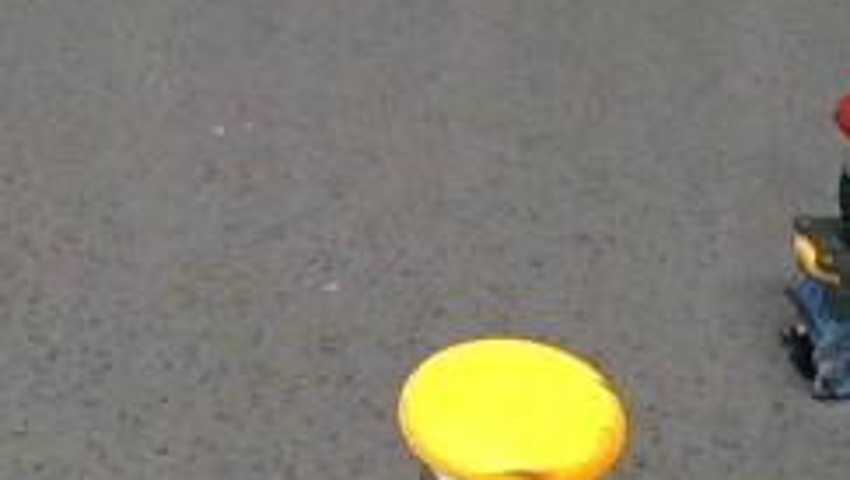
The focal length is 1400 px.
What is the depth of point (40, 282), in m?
0.41
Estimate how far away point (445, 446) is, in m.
0.23
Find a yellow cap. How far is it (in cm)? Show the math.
Location: (515, 422)
Endpoints: (400, 423), (624, 423)
Apparent span = 624 - 400 = 224 px
True span ≈ 3.8 cm
Distance from the camera = focal length · true span / apparent span = 1400 · 3.8 / 224 = 23.8 cm
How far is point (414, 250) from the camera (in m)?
0.42
